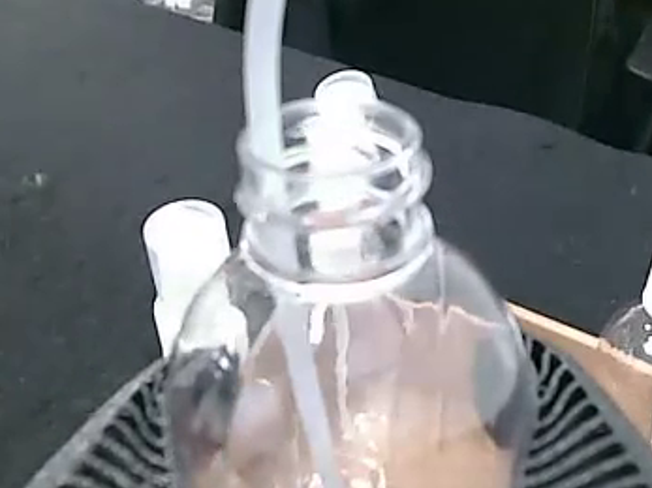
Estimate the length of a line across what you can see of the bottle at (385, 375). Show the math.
Physical span ≈ 4.6 cm
Edge pixels: (170, 375), (532, 375)
Span in the image = 532 − 170 = 362 px
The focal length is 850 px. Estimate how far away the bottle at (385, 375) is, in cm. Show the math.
Distance from the camera = focal length × physical span / span in the image = 850 × 4.6 / 362 = 10.8 cm
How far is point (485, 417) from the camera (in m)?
0.105
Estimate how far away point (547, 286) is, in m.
0.447
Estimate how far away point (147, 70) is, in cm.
60.8
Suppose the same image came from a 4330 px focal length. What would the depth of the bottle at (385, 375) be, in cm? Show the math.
Distance from the camera = focal length × physical span / span in the image = 4330 × 4.6 / 362 = 55.0 cm
